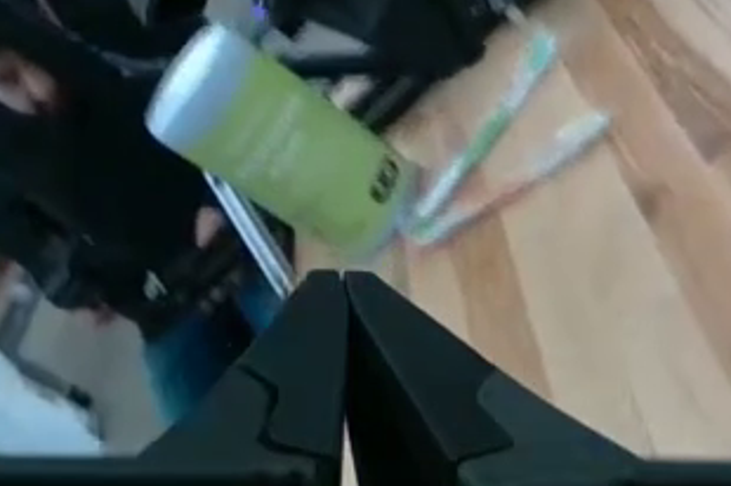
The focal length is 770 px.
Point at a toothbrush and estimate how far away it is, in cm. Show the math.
Position in the image: (538, 60)
Edge pixels: (423, 222), (553, 36)
Size in the image = sqrt((553 - 423)^2 + (222 - 36)^2) = 227 px
Real size: about 18.2 cm
Depth = focal length * real size / size in the image = 770 * 18.2 / 227 = 61.7 cm
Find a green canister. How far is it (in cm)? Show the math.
Position in the image: (239, 116)
Edge pixels: (170, 67), (402, 222)
Size in the image = sqrt((402 - 170)^2 + (222 - 67)^2) = 279 px
Real size: about 23.0 cm
Depth = focal length * real size / size in the image = 770 * 23.0 / 279 = 63.5 cm
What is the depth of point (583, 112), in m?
0.53
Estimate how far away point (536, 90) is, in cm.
59.2
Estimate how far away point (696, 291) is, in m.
0.38
